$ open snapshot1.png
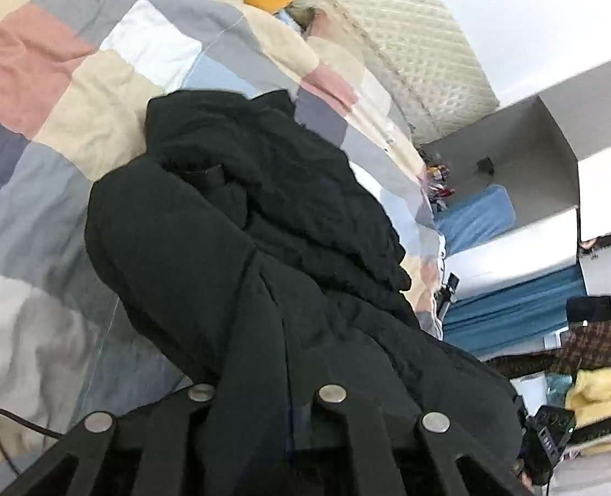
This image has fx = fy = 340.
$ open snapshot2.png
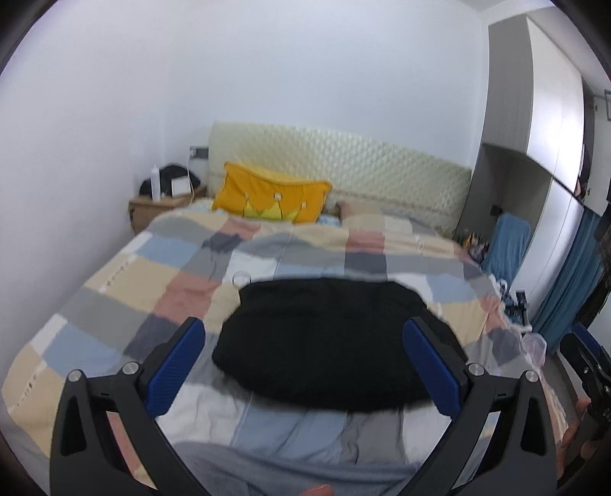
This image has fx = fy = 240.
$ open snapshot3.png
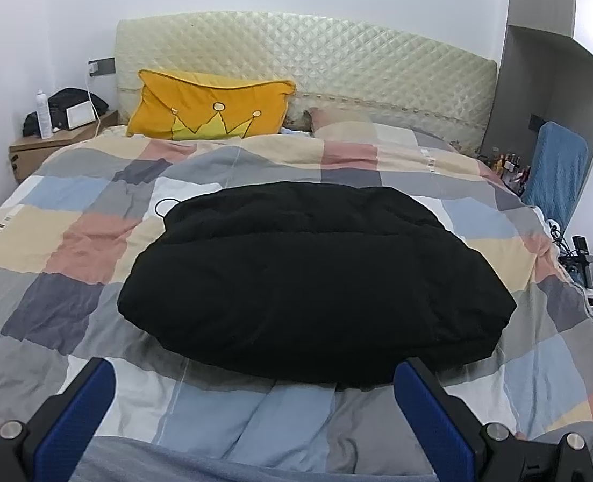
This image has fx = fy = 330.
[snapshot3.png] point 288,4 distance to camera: 45.4 inches.
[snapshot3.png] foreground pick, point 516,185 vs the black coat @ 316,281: The black coat @ 316,281.
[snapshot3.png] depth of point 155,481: 9.1 inches.
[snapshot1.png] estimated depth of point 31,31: 11.0 inches.
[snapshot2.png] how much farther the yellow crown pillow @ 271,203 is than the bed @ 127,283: 24.5 inches.
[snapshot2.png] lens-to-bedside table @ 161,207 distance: 46.6 inches.
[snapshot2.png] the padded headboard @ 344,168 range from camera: 52.0 inches.
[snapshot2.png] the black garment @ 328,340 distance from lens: 15.9 inches.
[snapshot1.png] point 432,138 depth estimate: 60.3 inches.
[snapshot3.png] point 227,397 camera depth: 14.4 inches.
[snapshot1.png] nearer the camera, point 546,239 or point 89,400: Point 89,400.
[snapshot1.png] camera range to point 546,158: 57.0 inches.
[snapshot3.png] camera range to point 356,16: 46.6 inches.
